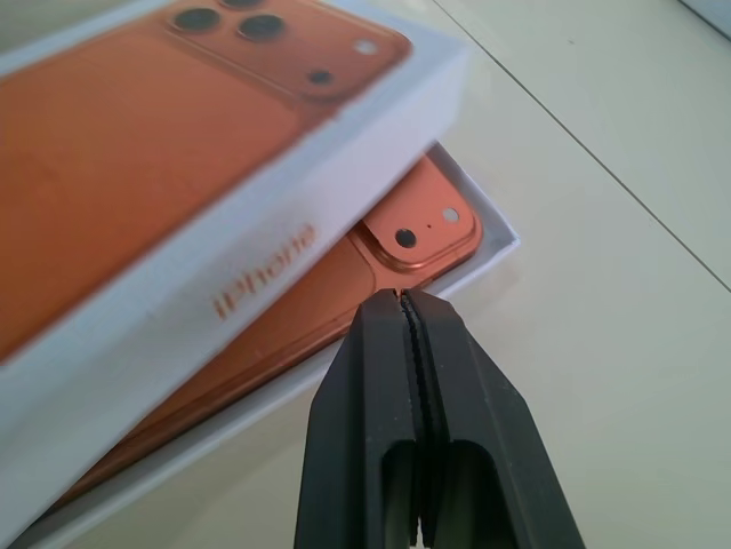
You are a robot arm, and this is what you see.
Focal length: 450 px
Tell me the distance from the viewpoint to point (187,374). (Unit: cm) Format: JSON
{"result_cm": 10.0}
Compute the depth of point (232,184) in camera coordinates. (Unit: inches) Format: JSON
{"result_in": 4.1}
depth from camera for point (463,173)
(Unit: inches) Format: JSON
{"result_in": 6.9}
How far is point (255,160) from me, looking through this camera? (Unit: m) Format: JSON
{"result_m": 0.110}
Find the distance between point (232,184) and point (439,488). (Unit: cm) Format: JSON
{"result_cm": 7.8}
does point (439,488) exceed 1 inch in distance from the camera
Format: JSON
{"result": true}
